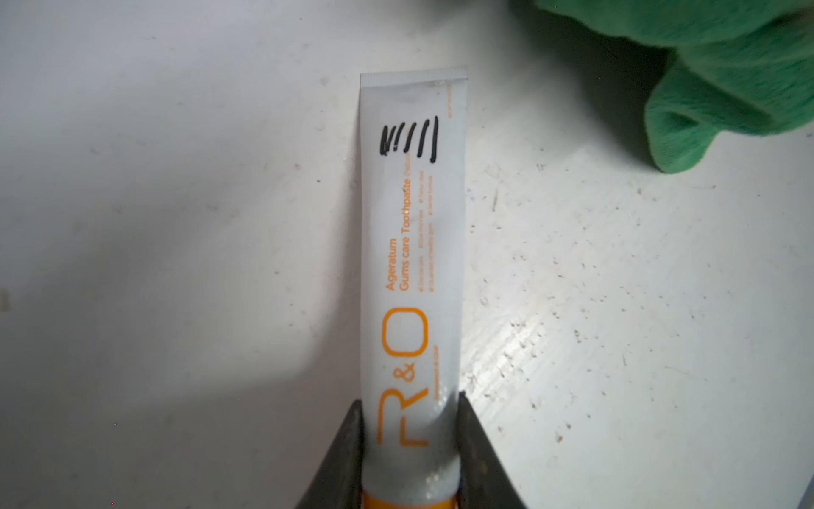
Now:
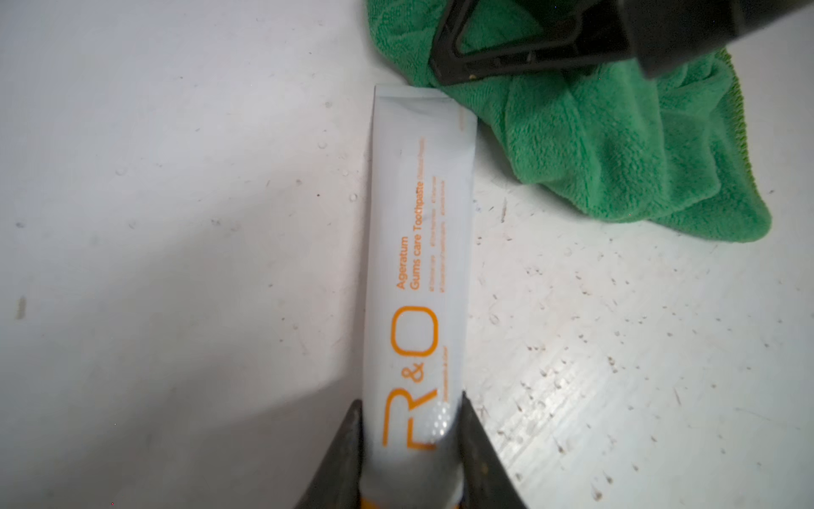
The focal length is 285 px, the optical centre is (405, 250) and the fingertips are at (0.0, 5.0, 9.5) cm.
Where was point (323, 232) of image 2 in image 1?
[325, 219]
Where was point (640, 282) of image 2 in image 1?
[604, 266]
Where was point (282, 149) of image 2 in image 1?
[277, 130]
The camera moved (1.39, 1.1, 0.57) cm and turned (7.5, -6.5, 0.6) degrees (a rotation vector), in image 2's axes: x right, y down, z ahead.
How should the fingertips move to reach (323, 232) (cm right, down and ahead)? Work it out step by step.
Match in image 1: (325, 219)
Lens distortion: small
Corrected for the turn = (325, 219) rotated by (-7.5, 6.5, -0.6) degrees = (359, 257)
Disparity in x = 359 − 323 = 36 px
Pixels from centre = 359 − 405 = -46 px
Depth = (focal length × move right − pixels from centre × move ahead) / disparity = (285 × 1.39 − (-46) × 0.57) / 36 = (396.15 − (-26.22)) / 36 = 422.37 / 36 = 11.7 cm
Right of the camera = (x − centre x) × depth / focal length = (323 − 405) × 11.7 / 285 = -3.4 cm
Down from the camera = (y − centre y) × depth / focal length = (232 − 250) × 11.7 / 285 = -0.7 cm
Offset = (right, down, depth) − fingertips = (-3.4, -0.7, 11.7) − (0.0, 5.0, 9.5) = (-3.4, -5.7, 2.2) cm
Between the fingers? no
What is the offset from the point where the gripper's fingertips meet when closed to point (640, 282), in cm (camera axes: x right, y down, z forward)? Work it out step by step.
Match in image 1: (604, 266)
Lens distortion: small
Corrected for the turn = (604, 266) rotated by (-7.5, 6.5, -0.6) degrees = (661, 305)
Disparity in y = 305 − 282 = 23 px
Pixels from centre = 305 − 250 = 55 px
Depth = (focal length × move down − pixels from centre × move ahead) / disparity = (285 × 1.1 − 55 × 0.57) / 23 = (313.5 − 31.35) / 23 = 282.15 / 23 = 12.3 cm
Right of the camera = (x − centre x) × depth / focal length = (640 − 405) × 12.3 / 285 = 10.1 cm
Down from the camera = (y − centre y) × depth / focal length = (282 − 250) × 12.3 / 285 = 1.4 cm
Offset = (right, down, depth) − fingertips = (10.1, 1.4, 12.3) − (0.0, 5.0, 9.5) = (10.1, -3.6, 2.8) cm
Between the fingers? no
